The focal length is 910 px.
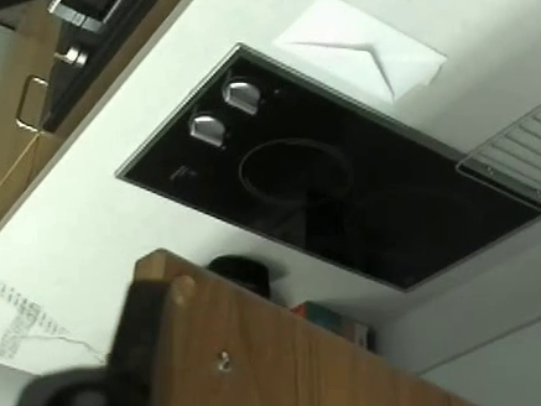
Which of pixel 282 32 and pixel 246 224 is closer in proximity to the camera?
pixel 282 32

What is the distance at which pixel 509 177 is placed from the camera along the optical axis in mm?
1149

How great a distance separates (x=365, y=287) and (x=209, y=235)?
263 millimetres

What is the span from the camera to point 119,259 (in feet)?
4.542

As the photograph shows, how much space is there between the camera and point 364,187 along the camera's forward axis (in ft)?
3.856

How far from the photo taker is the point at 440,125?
3.522 ft

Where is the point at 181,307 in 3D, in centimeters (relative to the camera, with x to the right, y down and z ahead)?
(-3.5, 4.1, 35.3)

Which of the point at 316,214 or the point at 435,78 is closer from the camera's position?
the point at 435,78

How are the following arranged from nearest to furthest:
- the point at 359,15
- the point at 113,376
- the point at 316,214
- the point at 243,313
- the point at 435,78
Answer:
the point at 113,376 → the point at 243,313 → the point at 359,15 → the point at 435,78 → the point at 316,214

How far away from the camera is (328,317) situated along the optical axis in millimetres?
1463

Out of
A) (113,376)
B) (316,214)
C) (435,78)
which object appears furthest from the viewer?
(316,214)

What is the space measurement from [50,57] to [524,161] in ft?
3.055

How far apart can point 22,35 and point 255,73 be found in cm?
129.8

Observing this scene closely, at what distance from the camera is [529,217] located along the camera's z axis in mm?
1210

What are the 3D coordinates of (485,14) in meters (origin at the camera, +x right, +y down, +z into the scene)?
(0.217, -0.191, 0.926)

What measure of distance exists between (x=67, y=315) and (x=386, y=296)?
54.6 cm

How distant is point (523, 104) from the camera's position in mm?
1034

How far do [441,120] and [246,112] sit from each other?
226 millimetres

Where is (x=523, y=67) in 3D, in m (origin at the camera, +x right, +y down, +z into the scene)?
(0.270, -0.146, 0.986)

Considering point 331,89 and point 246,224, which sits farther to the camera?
point 246,224

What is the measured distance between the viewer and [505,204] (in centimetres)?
119.2

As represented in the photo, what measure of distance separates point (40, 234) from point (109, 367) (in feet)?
4.115

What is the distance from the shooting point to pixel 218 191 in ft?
3.939
